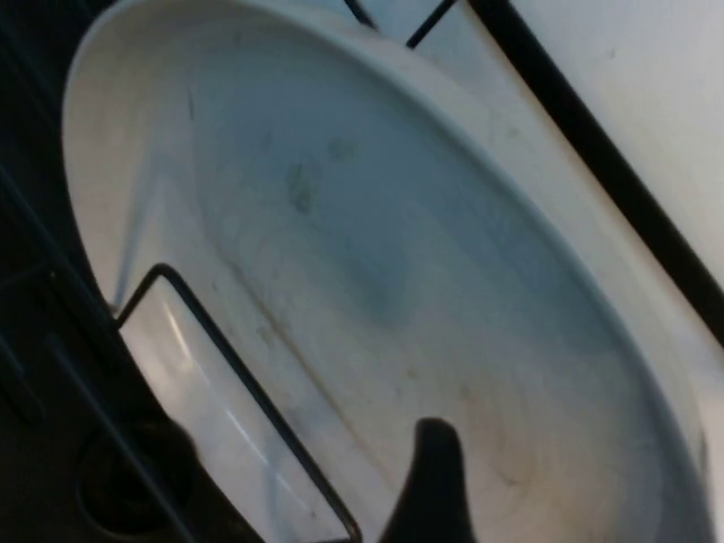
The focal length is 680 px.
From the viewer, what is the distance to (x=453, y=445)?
0.103 meters

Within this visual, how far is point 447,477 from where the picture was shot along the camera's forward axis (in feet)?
0.302

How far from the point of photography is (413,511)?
0.084 metres
